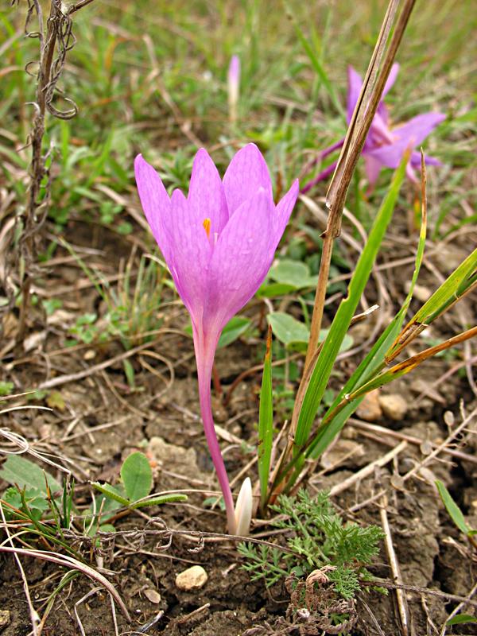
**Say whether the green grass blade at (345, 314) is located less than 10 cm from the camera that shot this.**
No

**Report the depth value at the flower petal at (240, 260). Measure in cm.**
Roughly 26.3 cm.

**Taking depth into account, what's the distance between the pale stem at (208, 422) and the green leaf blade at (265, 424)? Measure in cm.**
~1.9 cm

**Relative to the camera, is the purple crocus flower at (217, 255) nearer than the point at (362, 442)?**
Yes

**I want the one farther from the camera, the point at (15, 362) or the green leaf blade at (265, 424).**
My answer is the point at (15, 362).

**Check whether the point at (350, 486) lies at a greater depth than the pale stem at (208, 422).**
Yes

